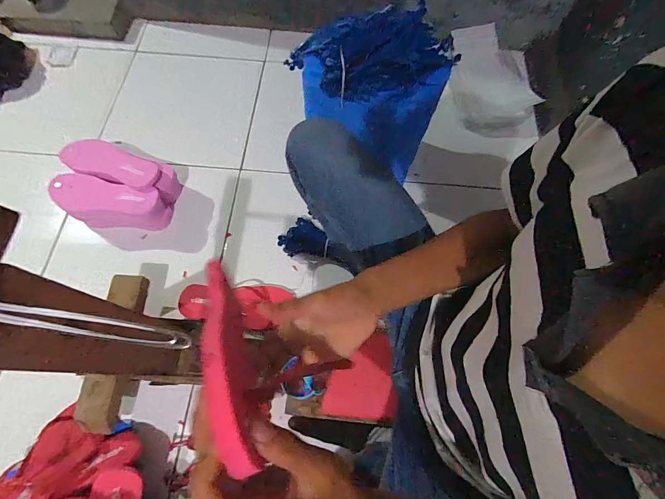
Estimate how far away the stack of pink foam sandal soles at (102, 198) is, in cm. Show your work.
Edge pixels: (48, 193), (172, 217)
Physical size ~ 29.5 cm
Size in the image = sqrt((172 - 48)**2 + (217 - 193)**2) = 126 px
Focal length ~ 350 px
Distance = focal length * physical size / size in the image = 350 * 29.5 / 126 = 81.9 cm
